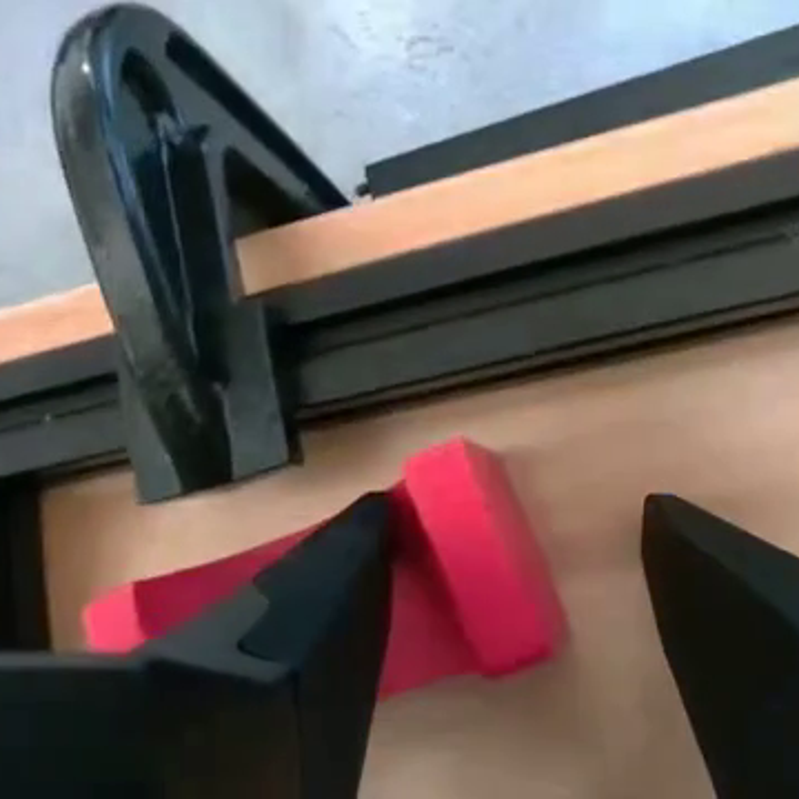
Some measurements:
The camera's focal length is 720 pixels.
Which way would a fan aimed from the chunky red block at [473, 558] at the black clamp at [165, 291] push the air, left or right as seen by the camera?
left
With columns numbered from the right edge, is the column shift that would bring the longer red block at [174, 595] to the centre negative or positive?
negative
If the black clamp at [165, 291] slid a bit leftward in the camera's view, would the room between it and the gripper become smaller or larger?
larger
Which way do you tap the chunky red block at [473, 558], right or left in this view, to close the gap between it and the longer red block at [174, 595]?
left
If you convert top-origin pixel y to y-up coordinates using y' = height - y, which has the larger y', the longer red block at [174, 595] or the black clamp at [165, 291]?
the black clamp
